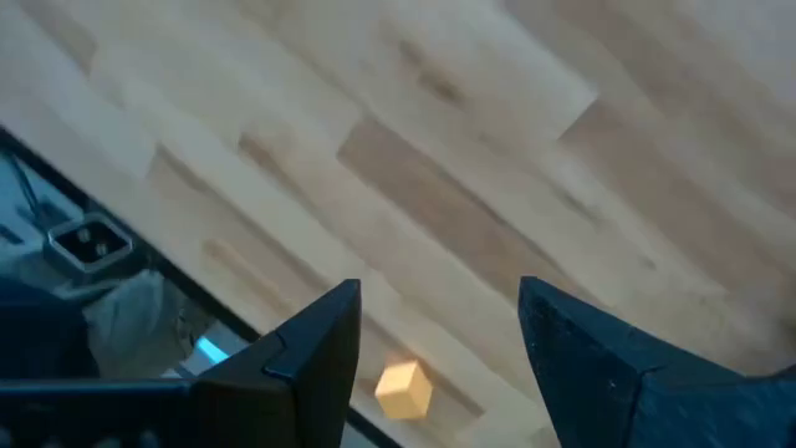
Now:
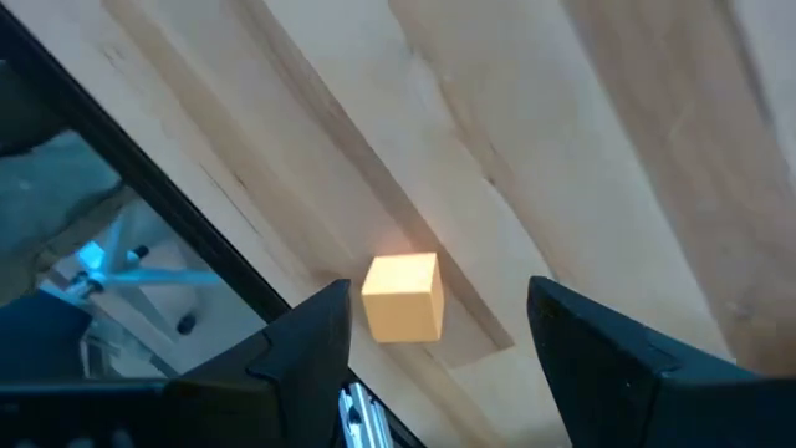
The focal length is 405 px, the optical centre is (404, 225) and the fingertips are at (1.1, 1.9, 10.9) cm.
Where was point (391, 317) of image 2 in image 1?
[394, 405]
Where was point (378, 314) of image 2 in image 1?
[388, 403]
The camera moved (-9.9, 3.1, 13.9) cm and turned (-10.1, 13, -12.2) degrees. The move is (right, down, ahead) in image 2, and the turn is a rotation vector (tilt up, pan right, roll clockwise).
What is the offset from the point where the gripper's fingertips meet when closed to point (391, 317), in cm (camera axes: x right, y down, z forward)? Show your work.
In image 1: (394, 405)
Lens distortion: small
With the camera's turn undone = (394, 405) rotated by (10.1, -13, 12.2) degrees = (273, 315)
Shift in x = 273 - 391 = -118 px
Pixels from centre = 273 - 404 = -131 px
Depth = (focal length * move right - pixels from centre * move ahead) / shift = (405 * (-9.9) - (-131) * 13.9) / (-118) = (-4009.5 - (-1820.9)) / (-118) = -2188.6 / (-118) = 18.5 cm
Right of the camera = (x - centre x) * depth / focal length = (391 - 404) * 18.5 / 405 = -0.6 cm
Down from the camera = (y - centre y) * depth / focal length = (317 - 225) * 18.5 / 405 = 4.2 cm
From the fingertips = (right, down, depth) - fingertips = (-0.6, 4.2, 18.5) - (1.1, 1.9, 10.9) = (-1.7, 2.3, 7.6) cm
Would the fingertips close on that exact spot? no
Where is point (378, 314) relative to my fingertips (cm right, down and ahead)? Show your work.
In image 1: (388, 403)
Lens distortion: small
With the camera's turn undone = (388, 403) rotated by (10.1, -13, 12.2) degrees = (268, 312)
Shift in x = 268 - 378 = -110 px
Pixels from centre = 268 - 404 = -136 px
Depth = (focal length * move right - pixels from centre * move ahead) / shift = (405 * (-9.9) - (-136) * 13.9) / (-110) = (-4009.5 - (-1890.4)) / (-110) = -2119.1 / (-110) = 19.3 cm
Right of the camera = (x - centre x) * depth / focal length = (378 - 404) * 19.3 / 405 = -1.2 cm
Down from the camera = (y - centre y) * depth / focal length = (314 - 225) * 19.3 / 405 = 4.2 cm
From the fingertips = (right, down, depth) - fingertips = (-1.2, 4.2, 19.3) - (1.1, 1.9, 10.9) = (-2.3, 2.3, 8.4) cm
Would the fingertips close on that exact spot? no
